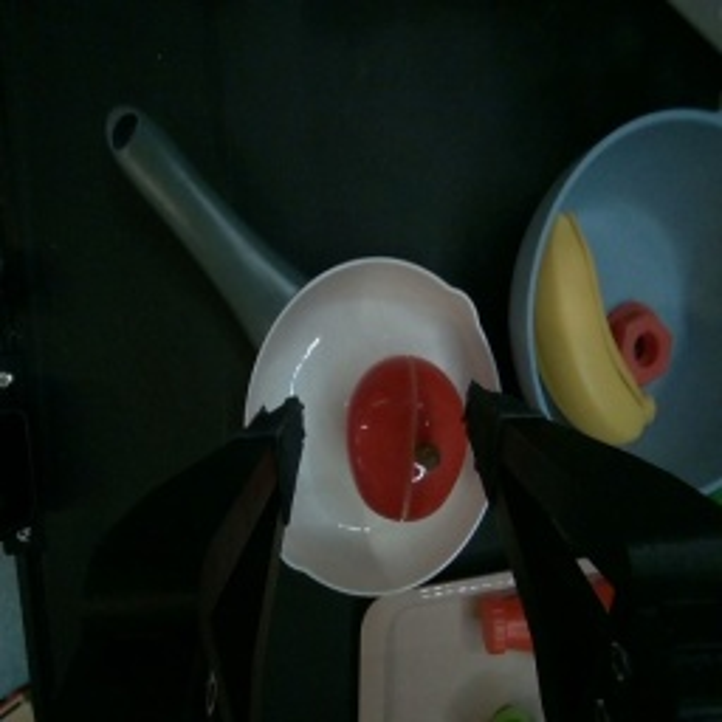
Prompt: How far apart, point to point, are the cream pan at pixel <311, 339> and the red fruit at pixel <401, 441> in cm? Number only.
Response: 5.9

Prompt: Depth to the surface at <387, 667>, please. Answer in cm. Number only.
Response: 24.3

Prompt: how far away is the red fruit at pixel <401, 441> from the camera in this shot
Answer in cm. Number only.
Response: 19.4

